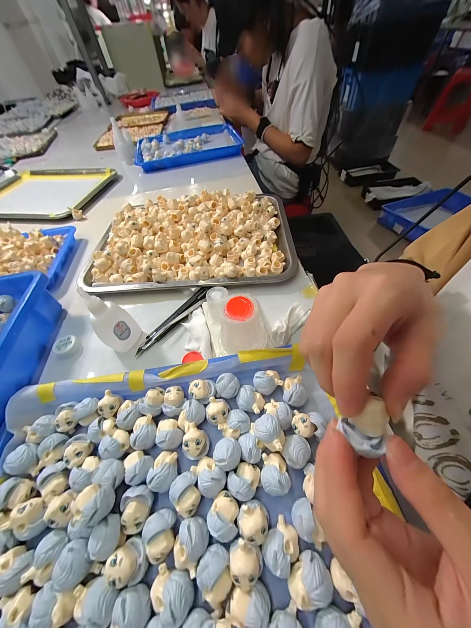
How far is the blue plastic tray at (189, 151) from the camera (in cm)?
71.1
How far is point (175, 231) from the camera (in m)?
0.373
